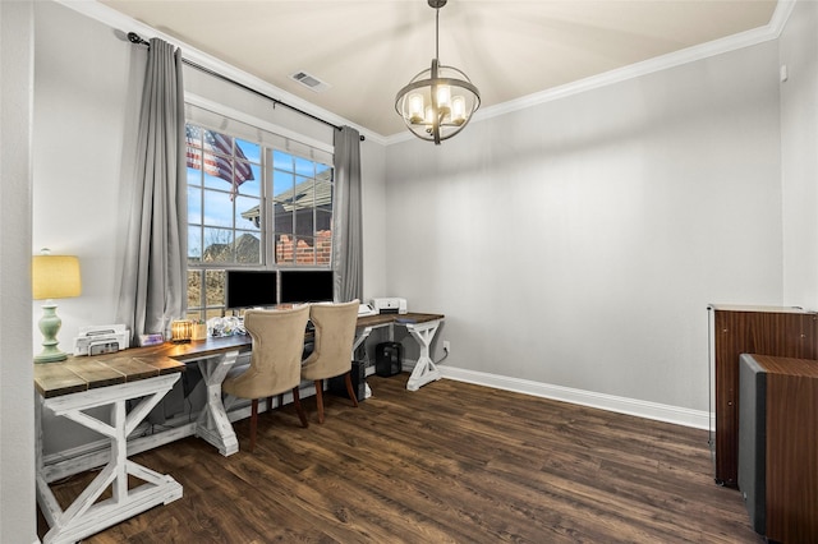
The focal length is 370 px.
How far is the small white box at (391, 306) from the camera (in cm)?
423.0
